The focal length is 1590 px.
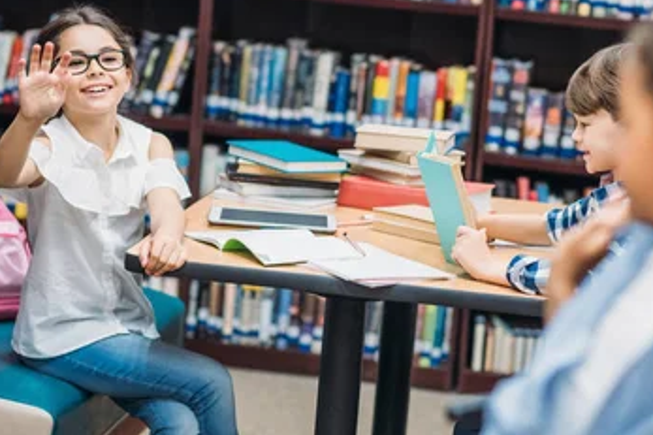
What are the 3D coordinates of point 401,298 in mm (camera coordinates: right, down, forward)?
(129, 139, 2738)

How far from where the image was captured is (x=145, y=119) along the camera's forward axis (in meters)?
5.04

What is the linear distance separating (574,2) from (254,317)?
4.58ft

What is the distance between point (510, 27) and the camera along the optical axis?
201 inches

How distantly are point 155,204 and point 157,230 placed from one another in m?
0.16

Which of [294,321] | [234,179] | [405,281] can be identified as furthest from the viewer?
[294,321]

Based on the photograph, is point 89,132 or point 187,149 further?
point 187,149

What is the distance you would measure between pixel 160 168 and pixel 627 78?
1.73 metres

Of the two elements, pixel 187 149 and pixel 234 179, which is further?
pixel 187 149

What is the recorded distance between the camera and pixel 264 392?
479 centimetres

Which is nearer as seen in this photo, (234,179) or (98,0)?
(234,179)

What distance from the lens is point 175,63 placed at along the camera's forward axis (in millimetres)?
4991

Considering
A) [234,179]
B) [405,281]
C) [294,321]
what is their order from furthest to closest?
[294,321] > [234,179] > [405,281]

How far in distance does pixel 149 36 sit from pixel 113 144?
6.22ft

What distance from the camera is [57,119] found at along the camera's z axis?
3.16 meters

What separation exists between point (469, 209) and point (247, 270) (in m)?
0.47

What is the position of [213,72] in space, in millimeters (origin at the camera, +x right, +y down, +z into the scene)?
(-352, -452, 4993)

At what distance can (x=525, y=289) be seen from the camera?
9.00ft

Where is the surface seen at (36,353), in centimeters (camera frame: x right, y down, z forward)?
(-55, 26, 305)

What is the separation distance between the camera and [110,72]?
3122mm

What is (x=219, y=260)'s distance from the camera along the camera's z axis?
9.21 ft

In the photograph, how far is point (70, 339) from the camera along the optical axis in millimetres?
3041

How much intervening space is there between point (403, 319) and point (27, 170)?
847mm
